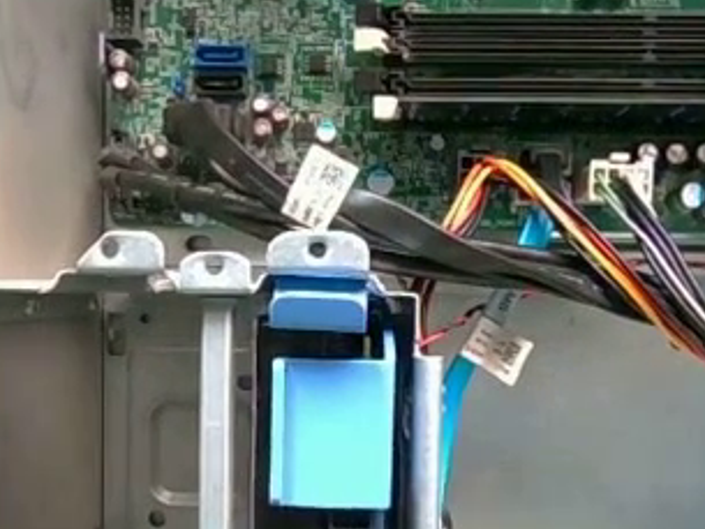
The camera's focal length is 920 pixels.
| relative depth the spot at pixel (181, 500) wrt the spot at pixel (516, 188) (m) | 0.045 |
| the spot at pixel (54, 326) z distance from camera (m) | 0.258 |
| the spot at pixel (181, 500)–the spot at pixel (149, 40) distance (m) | 0.154 |
